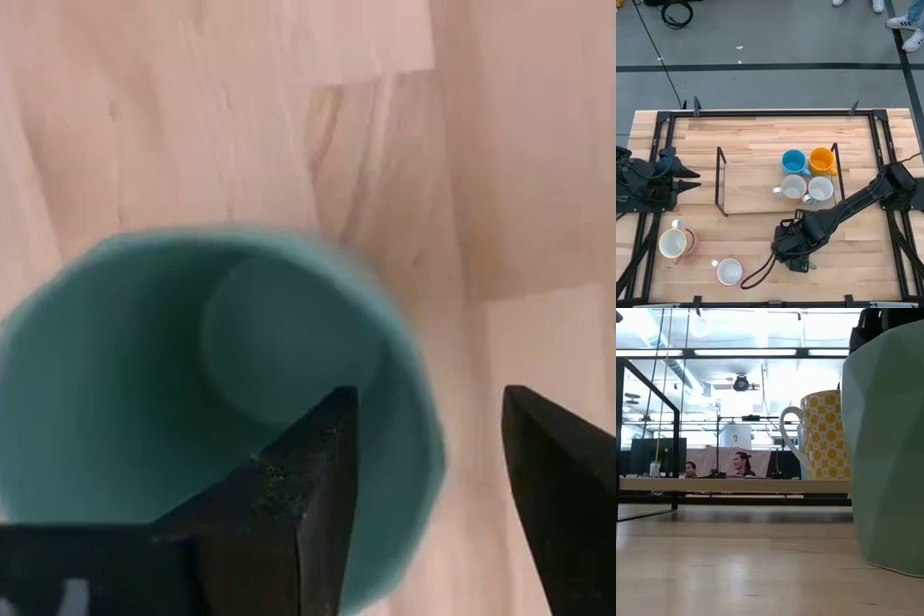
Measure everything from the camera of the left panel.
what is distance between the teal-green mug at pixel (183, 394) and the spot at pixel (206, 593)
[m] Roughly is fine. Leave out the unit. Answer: 0.15
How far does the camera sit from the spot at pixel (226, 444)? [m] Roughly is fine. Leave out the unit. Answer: 0.19
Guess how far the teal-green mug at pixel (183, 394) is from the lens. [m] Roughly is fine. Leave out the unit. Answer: 0.18
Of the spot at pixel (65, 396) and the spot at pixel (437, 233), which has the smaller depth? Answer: spot at pixel (65, 396)
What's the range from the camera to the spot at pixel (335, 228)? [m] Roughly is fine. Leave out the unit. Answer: 0.19
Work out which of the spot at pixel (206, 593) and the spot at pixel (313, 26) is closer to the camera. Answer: spot at pixel (206, 593)
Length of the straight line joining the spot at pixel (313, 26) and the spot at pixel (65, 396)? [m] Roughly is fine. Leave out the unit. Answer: 0.13
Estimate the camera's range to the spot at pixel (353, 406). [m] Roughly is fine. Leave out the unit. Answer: 0.10
